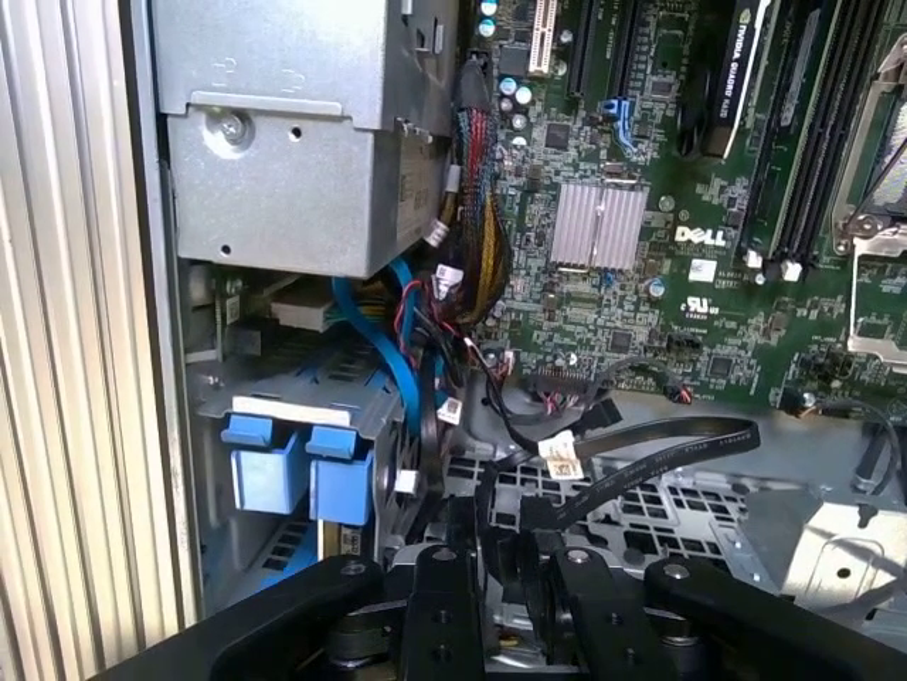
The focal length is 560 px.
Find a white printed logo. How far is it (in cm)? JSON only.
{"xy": [713, 237], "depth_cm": 29.1}
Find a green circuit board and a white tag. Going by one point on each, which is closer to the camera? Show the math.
Green circuit board: at (773, 334), depth ≈ 30.5 cm
White tag: at (556, 450), depth ≈ 21.9 cm
Depths: 21.9 < 30.5
Closer: white tag
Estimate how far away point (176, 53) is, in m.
0.155
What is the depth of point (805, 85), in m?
0.249
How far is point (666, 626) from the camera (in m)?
0.098
